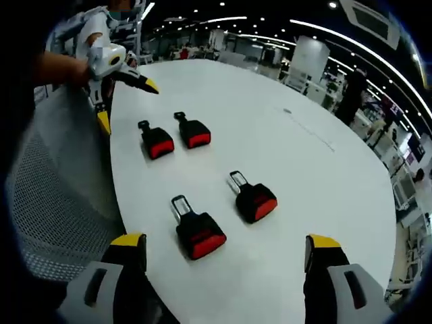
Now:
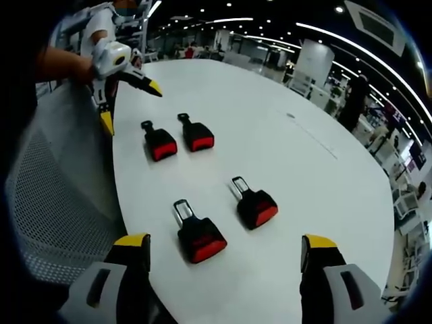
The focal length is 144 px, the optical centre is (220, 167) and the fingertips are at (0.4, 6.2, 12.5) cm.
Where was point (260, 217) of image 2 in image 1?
[260, 211]
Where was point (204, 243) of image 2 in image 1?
[203, 238]
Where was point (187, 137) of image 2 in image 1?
[184, 134]
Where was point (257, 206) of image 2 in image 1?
[255, 199]
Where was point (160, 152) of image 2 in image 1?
[157, 150]
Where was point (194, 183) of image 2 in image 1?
[191, 179]
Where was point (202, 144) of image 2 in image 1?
[199, 141]
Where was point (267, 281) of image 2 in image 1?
[269, 275]
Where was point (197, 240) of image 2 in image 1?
[195, 236]
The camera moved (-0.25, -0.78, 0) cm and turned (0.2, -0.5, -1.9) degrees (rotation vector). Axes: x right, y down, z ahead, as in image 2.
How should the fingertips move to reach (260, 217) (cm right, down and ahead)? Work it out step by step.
Same point in image 1: (260, 211)
Lens distortion: small
Corrected for the turn = (260, 211) rotated by (-0.2, 0.5, 1.9) degrees = (260, 213)
Shift in y = 213 − 217 = -4 px, too small to triangulate
Depth ≈ 19.0 cm
Right of the camera ≈ 5.8 cm
Down from the camera ≈ 7.1 cm
Offset = (right, down, depth) − fingertips = (5.8, 7.1, 19.0) − (0.4, 6.2, 12.5) = (5.4, 0.9, 6.5) cm
If I closed now, would that point be between the fingertips? no
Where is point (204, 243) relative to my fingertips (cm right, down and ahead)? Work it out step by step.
Same point in image 1: (203, 238)
Lens distortion: small
Corrected for the turn = (203, 238) rotated by (-0.2, 0.5, 1.9) degrees = (202, 238)
Shift in y = 238 − 243 = -5 px, too small to triangulate
Depth ≈ 15.3 cm
Right of the camera ≈ -1.9 cm
Down from the camera ≈ 9.0 cm
Offset = (right, down, depth) − fingertips = (-1.9, 9.0, 15.3) − (0.4, 6.2, 12.5) = (-2.3, 2.8, 2.8) cm
If I closed now, would that point be between the fingertips? no
